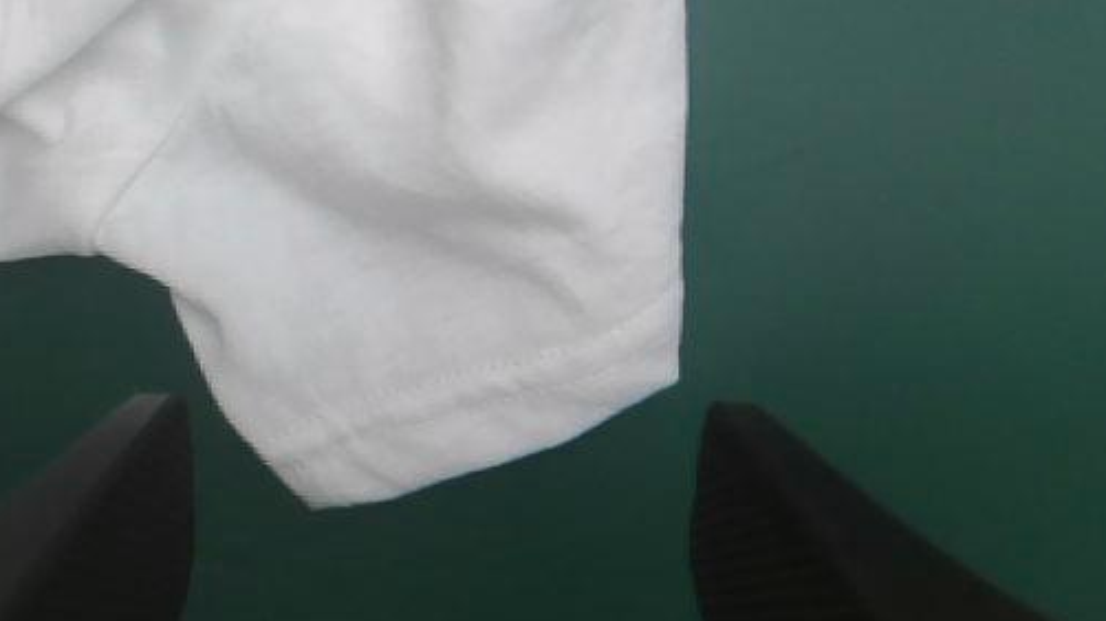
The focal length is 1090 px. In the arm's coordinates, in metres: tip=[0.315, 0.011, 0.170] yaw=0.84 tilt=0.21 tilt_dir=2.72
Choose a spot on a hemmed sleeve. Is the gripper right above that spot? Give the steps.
Hemmed sleeve: pixel (457, 201)
Where the gripper would land: (466, 288)
Gap right in the image ≈ -0.002 m
Gap up in the image ≈ 0.017 m
Image right, in the arm's axes = (cos(yaw), sin(yaw)) = (cos(0.84), sin(0.84)) = (0.667, 0.745)
Image up, in the arm's axes = (-sin(yaw), cos(yaw)) = (-0.745, 0.667)
Move = gap right × image right + gap up × image up = -0.002 × (0.667, 0.745) + 0.017 × (-0.745, 0.667) = (-0.014, 0.010) m
Goal = tip + move = (0.315, 0.011) + (-0.014, 0.010) = (0.301, 0.021) m
Distance to move = √((-0.014)² + 0.010²) = 0.017 m
Lined up (within 0.02 m)? 0.017 < 0.02, so yes
